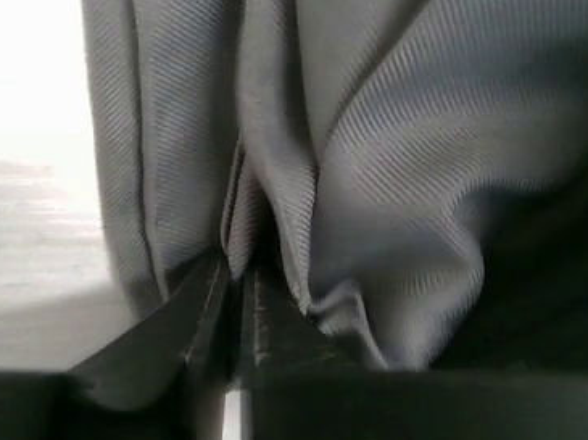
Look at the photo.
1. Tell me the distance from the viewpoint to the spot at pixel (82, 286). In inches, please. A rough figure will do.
5 in
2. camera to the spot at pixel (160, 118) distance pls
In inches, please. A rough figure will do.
5 in
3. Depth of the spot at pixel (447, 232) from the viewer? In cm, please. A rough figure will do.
12 cm
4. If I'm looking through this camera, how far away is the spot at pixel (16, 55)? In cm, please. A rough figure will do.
12 cm
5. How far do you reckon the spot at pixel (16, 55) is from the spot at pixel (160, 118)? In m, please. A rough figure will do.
0.03 m
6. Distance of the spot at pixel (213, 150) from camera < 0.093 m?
no
